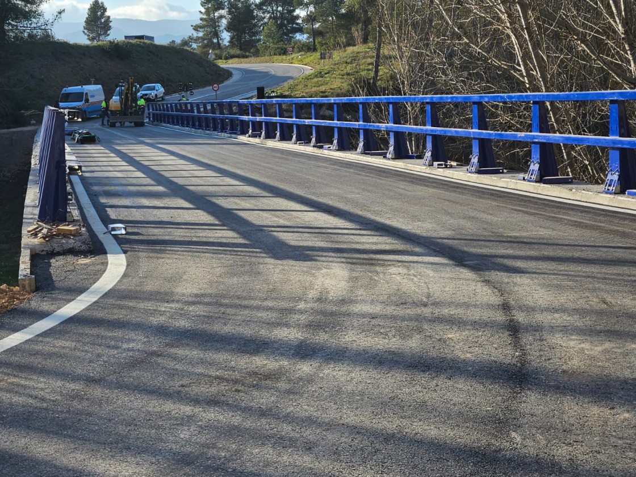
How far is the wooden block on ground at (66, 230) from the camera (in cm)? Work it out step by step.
Opposite edges: (55, 228), (80, 231)
Physical span ≈ 25.5 cm
Apparent span = √((80 - 55)² + (231 - 228)²) = 25 px
Focal length ≈ 770 px
Distance from the camera = focal length · physical span / apparent span = 770 · 25.5 / 25 = 785.4 cm
